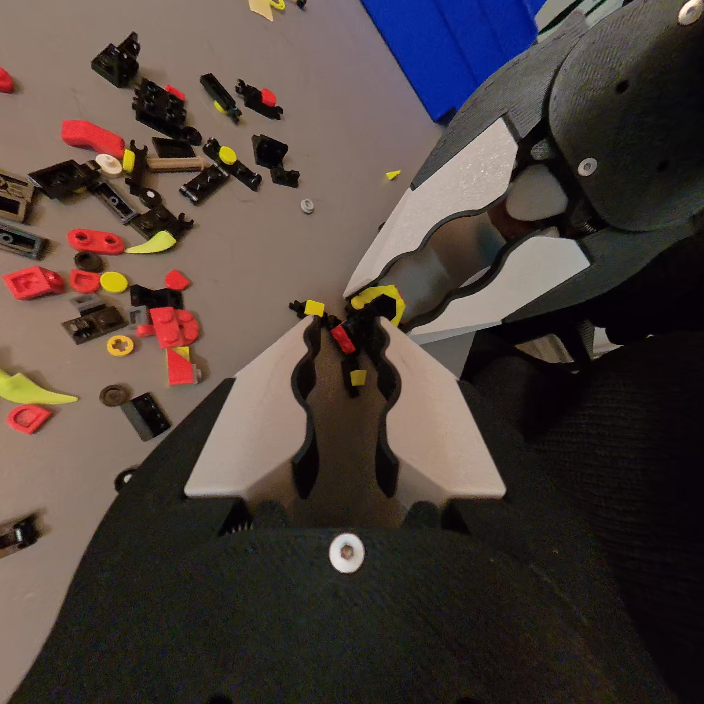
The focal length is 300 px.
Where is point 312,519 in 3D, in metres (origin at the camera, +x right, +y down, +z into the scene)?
(-0.019, 0.082, 0.145)

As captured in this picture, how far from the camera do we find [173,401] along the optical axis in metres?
0.118

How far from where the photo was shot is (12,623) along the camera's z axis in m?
0.083

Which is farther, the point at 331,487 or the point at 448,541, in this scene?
the point at 331,487

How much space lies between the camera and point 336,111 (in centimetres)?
21.9

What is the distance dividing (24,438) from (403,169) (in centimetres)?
29.3

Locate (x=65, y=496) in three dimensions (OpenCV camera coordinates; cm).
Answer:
(-9.1, 4.6, 9.4)

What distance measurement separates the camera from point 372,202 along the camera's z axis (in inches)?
8.85

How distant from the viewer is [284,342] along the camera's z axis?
11.3 centimetres

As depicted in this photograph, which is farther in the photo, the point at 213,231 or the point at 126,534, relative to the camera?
the point at 213,231

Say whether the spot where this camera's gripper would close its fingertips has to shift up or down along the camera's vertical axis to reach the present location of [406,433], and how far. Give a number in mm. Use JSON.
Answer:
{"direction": "down", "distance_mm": 36}

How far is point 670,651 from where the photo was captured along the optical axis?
12.3cm

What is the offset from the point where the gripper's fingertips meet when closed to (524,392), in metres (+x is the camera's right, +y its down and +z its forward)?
(0.141, 0.047, 0.089)

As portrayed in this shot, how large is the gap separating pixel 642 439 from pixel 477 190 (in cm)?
17.0

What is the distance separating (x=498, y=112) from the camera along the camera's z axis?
114 millimetres

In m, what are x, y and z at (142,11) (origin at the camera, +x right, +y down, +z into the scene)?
(-0.100, -0.163, 0.141)

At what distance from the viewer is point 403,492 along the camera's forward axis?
7.3 centimetres

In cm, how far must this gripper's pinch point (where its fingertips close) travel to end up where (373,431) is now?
7.1

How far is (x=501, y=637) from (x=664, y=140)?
15.3 centimetres

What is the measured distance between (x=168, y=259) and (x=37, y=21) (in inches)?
3.87

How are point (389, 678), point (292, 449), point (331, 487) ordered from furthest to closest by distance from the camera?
point (331, 487) → point (292, 449) → point (389, 678)

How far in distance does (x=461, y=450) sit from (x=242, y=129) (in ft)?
0.636

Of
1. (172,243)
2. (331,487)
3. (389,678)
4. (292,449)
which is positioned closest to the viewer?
(389,678)

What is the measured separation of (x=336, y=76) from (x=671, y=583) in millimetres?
363

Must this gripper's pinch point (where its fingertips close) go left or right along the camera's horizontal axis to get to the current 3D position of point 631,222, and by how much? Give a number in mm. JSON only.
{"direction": "right", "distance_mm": 105}

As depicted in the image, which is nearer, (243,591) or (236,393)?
(243,591)

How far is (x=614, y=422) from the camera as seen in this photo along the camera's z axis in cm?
18.3
